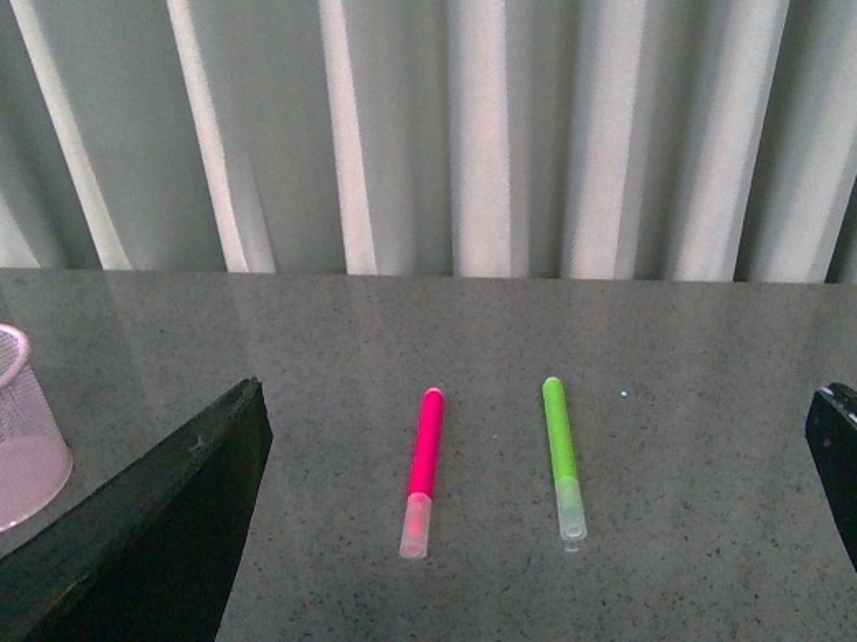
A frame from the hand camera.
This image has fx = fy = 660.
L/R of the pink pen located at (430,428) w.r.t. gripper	Left.
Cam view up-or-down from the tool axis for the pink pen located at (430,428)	Down.
